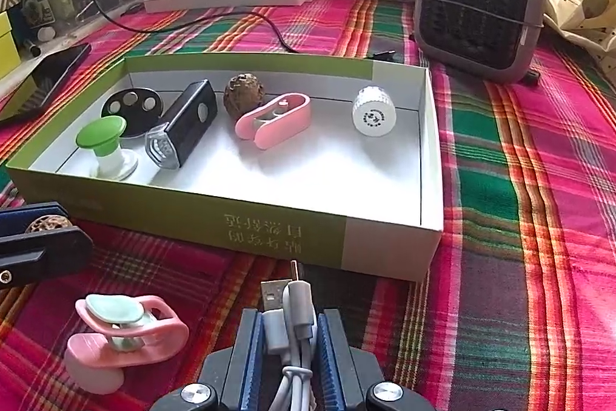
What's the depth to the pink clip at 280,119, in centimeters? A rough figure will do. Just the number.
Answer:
22
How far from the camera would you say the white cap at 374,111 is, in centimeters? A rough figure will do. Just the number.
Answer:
21
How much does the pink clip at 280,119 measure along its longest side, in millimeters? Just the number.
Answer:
48
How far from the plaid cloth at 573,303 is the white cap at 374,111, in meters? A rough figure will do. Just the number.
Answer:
0.16
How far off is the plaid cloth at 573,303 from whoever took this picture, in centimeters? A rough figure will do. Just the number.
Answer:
14
